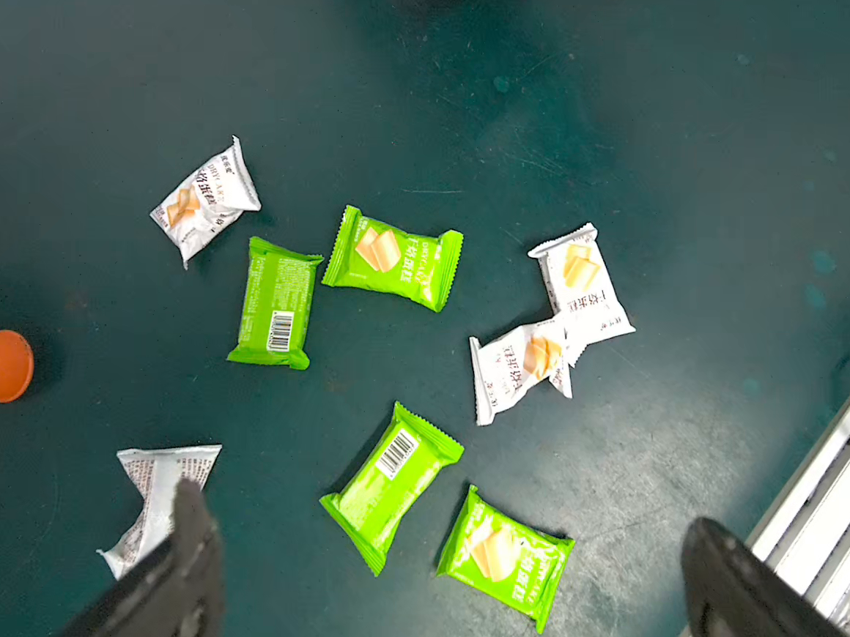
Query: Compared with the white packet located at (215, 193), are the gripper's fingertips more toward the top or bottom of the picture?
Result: bottom
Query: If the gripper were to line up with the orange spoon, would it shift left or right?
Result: left
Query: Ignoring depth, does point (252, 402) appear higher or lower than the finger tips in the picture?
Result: higher
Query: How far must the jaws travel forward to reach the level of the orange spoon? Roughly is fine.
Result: 19 cm
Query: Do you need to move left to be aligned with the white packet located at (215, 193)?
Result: yes
